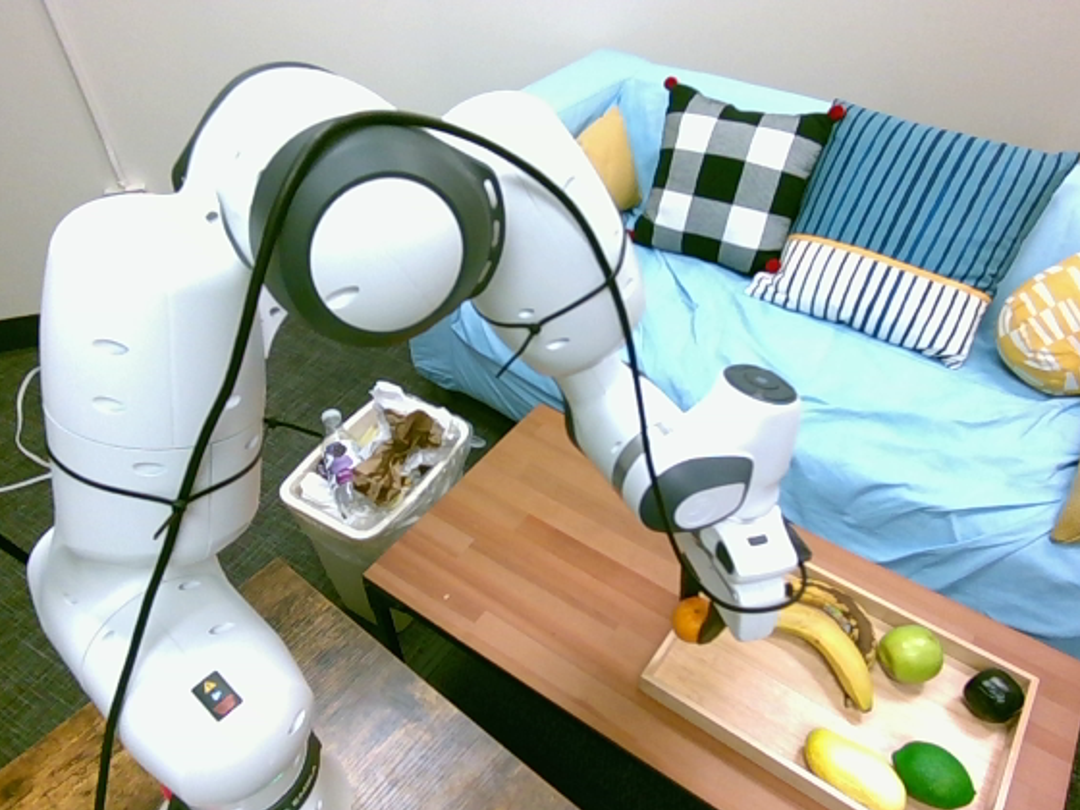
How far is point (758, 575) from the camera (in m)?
0.742
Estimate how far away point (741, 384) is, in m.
0.687
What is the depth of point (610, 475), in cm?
71.9
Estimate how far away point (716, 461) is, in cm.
67.1
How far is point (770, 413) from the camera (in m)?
0.675
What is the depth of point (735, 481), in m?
0.675
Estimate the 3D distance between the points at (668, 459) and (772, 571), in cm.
17.2
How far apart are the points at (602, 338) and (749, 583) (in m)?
0.367
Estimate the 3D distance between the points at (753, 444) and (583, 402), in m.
0.155
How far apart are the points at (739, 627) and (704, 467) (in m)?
0.206
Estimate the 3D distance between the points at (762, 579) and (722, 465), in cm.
15.2
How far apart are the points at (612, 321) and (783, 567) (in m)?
0.374
